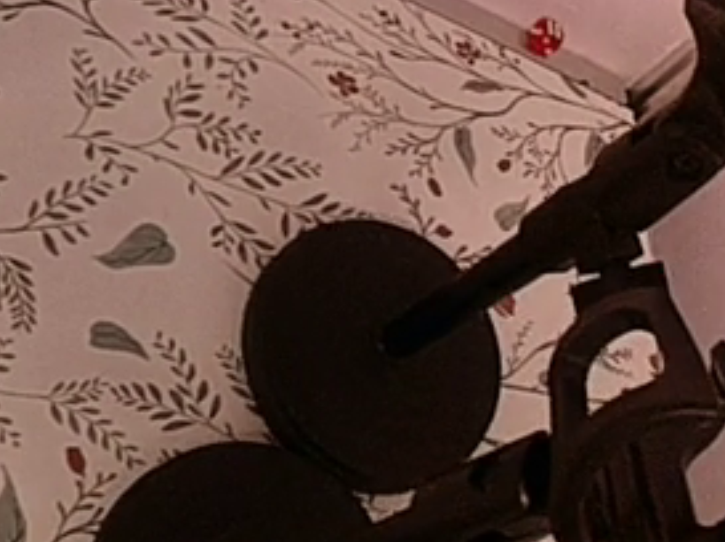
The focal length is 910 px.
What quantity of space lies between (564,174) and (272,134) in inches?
6.93

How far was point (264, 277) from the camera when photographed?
1.168 ft

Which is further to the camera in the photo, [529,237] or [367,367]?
[367,367]

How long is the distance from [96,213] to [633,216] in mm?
201

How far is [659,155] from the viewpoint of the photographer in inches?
8.95

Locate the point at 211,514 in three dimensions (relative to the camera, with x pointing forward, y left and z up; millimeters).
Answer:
(301, 50, -84)

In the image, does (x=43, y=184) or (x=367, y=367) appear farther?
(x=367, y=367)

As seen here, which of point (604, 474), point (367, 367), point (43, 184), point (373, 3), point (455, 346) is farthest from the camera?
point (373, 3)

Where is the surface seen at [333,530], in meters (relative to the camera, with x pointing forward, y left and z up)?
(0.321, 0.008, -0.094)

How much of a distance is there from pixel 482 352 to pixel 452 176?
98 mm

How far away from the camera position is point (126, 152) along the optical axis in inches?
13.93

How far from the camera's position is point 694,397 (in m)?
0.187

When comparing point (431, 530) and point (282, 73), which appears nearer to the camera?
point (431, 530)

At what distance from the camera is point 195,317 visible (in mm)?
341

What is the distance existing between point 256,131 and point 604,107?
0.242 m

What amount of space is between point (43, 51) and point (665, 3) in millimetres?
374

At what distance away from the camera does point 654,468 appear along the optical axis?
0.613 ft

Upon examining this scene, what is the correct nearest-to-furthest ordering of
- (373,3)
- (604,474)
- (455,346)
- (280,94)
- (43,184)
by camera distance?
(604,474)
(43,184)
(455,346)
(280,94)
(373,3)

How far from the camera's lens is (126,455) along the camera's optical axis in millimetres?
306

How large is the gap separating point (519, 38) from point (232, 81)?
22.5 centimetres

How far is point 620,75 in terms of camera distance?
58.3 cm

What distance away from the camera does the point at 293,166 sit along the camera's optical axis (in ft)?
1.293

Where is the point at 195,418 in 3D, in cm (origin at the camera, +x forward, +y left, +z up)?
(32.4, 6.0, -5.4)
